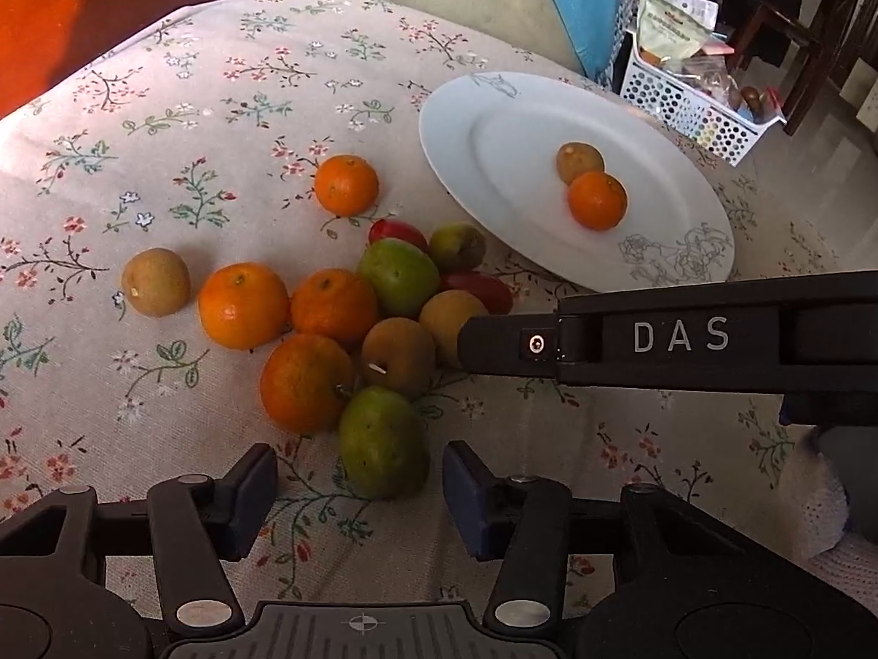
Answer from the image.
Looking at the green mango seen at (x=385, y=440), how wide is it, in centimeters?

roughly 2.7 centimeters

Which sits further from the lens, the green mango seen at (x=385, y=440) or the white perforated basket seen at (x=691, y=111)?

the white perforated basket

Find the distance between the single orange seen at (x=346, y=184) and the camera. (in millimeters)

roughly 240 millimeters

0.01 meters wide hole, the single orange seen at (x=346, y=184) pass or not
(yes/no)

no

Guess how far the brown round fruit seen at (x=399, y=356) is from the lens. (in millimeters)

roughly 182 millimeters

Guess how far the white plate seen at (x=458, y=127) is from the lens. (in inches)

roughly 11.8 inches

